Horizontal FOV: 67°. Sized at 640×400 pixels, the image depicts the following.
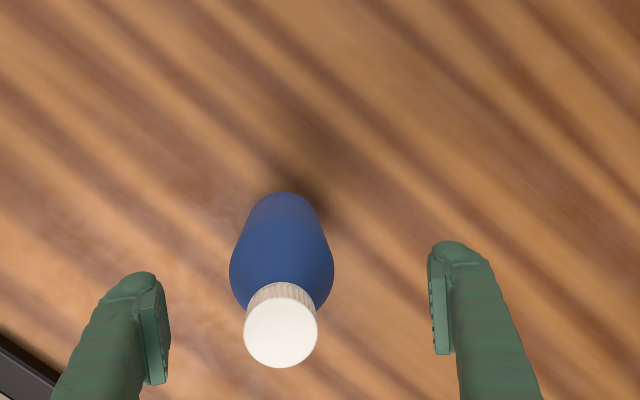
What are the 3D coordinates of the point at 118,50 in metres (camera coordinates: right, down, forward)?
(-0.158, -0.117, 0.380)

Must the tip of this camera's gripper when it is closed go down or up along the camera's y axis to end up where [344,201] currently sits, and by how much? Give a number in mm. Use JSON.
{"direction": "up", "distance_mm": 45}

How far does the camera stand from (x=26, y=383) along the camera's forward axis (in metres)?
0.393

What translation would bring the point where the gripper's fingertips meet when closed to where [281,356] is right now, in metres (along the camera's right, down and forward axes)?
(-0.005, 0.016, -0.036)

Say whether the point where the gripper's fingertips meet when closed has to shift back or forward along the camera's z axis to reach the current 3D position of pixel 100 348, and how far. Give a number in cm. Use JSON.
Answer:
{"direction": "back", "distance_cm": 7.1}

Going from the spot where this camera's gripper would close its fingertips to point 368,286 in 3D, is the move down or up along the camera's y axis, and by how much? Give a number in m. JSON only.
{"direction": "down", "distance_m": 0.029}

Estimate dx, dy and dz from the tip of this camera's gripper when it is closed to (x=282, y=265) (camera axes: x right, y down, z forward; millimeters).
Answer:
(-8, -15, 2)

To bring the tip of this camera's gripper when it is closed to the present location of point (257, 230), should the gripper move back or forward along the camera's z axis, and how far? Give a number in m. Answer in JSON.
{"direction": "forward", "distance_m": 0.035}

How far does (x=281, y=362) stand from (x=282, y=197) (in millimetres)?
183

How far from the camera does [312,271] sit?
9.45 inches

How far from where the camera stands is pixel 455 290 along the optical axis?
18.3 centimetres

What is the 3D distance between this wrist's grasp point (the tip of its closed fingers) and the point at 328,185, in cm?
18.8

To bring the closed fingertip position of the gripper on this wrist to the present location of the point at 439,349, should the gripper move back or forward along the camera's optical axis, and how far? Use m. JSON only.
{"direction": "back", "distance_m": 0.035}

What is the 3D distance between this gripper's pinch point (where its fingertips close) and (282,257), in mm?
22

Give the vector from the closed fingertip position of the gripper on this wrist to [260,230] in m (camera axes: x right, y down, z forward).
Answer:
(-0.022, -0.030, 0.034)

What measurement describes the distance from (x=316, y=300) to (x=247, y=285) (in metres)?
0.035

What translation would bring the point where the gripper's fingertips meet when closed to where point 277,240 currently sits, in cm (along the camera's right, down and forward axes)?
(-1.2, -2.6, 2.1)

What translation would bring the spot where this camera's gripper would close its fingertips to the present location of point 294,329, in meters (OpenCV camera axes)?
(0.000, 0.005, -0.038)

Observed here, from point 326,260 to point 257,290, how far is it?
0.168ft

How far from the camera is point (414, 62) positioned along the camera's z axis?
0.397 metres
